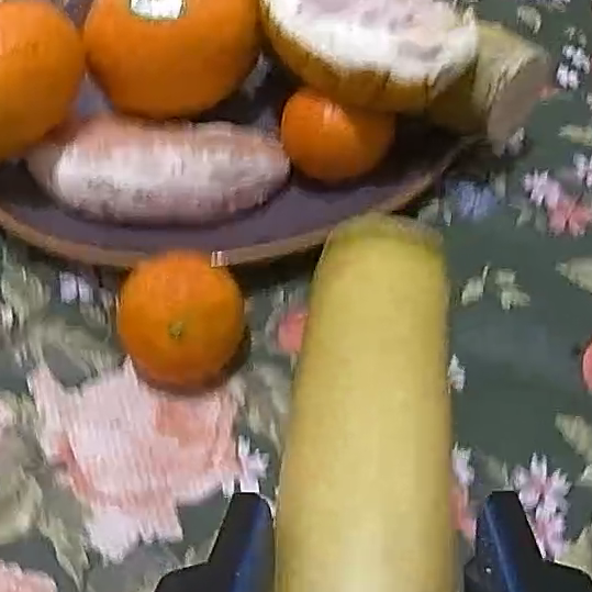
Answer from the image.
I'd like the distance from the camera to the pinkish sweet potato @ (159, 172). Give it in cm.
Approx. 18.8 cm
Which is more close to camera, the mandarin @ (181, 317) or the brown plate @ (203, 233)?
The mandarin
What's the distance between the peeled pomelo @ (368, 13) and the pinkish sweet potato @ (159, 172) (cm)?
Approx. 7.8 cm
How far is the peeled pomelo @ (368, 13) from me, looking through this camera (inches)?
Approx. 7.2 in
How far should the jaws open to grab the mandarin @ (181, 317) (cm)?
Approx. 3.4 cm
